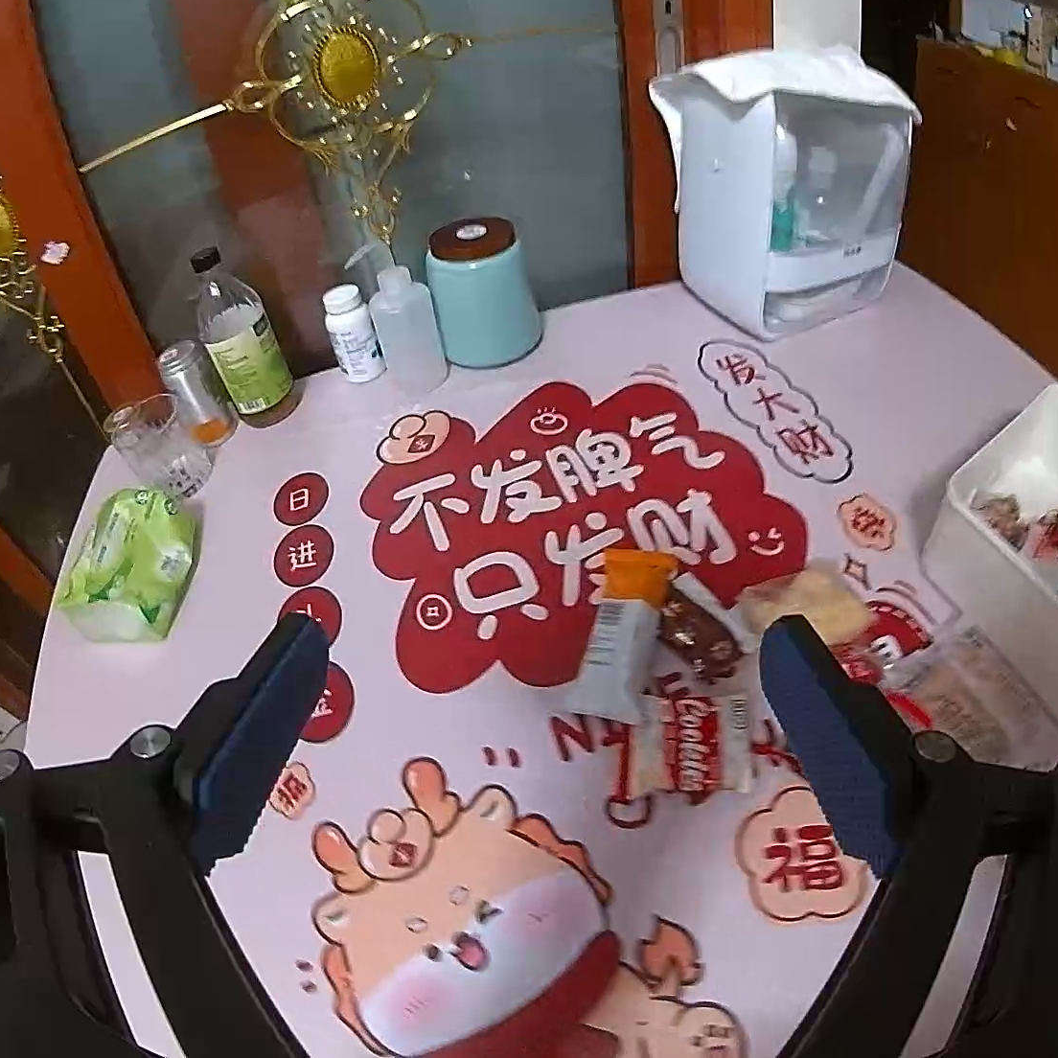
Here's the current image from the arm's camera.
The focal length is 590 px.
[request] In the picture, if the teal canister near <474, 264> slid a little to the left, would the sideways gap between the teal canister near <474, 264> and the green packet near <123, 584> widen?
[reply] No.
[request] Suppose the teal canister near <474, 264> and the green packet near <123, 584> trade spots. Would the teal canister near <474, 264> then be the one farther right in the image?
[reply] No.
